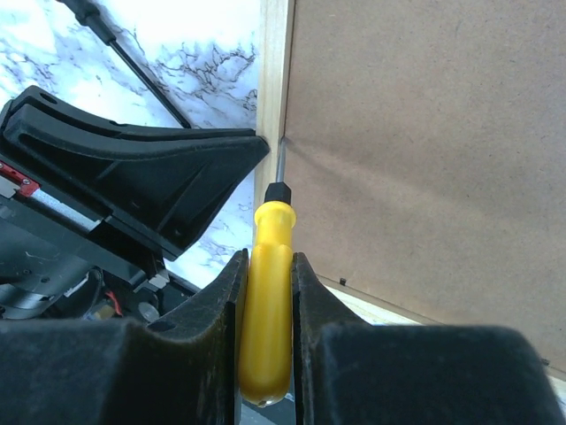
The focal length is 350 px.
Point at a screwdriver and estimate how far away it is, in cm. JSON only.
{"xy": [263, 367], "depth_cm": 9.5}
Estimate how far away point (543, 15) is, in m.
0.131
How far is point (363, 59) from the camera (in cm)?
17.1
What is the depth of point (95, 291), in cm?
38.9
